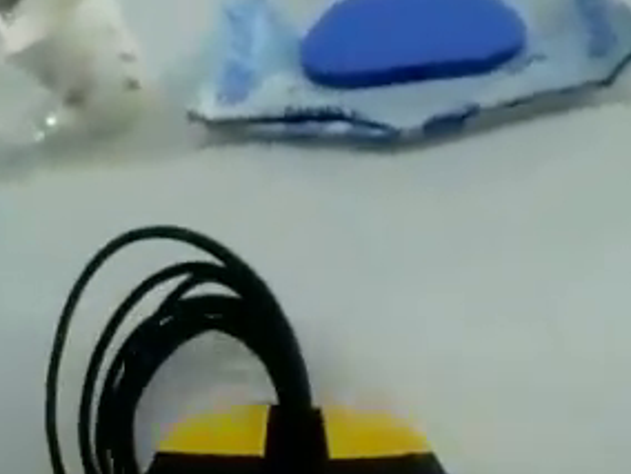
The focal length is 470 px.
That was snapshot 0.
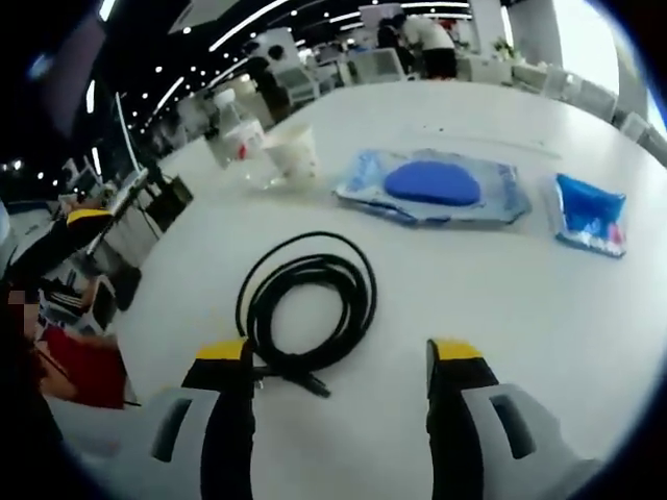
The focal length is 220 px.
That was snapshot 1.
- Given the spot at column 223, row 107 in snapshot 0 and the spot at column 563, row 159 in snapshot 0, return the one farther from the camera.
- The spot at column 223, row 107 in snapshot 0, it's more distant.
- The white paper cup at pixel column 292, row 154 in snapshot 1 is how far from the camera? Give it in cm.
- Around 25.3 centimeters.
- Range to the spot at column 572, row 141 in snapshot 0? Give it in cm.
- Roughly 16.6 centimeters.
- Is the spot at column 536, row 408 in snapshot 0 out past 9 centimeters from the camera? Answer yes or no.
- Yes.
